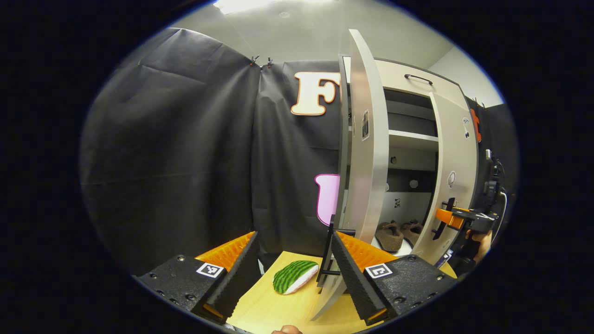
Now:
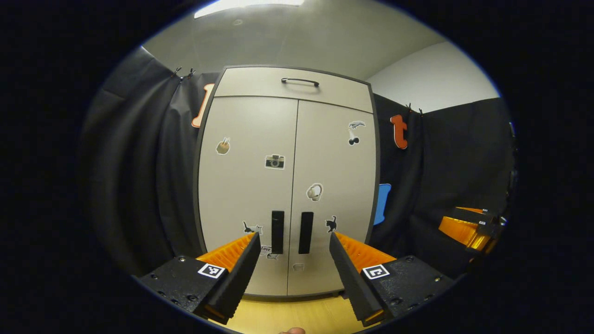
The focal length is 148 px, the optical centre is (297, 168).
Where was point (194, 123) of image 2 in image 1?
[294, 111]
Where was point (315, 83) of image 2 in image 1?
[429, 82]
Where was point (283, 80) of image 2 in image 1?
[406, 76]
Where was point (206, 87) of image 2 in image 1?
[297, 75]
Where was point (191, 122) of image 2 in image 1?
[290, 110]
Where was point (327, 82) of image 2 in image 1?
[435, 81]
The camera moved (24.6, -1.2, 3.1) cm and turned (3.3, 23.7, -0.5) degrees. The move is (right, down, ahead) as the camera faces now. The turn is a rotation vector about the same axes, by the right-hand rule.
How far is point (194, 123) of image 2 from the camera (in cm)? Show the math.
Match in image 1: (294, 111)
Lens distortion: too large to triangulate
Depth by eye ≈ 56.9 cm
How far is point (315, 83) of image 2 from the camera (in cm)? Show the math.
Match in image 1: (429, 82)
Lens distortion: too large to triangulate
Depth by eye ≈ 36.6 cm
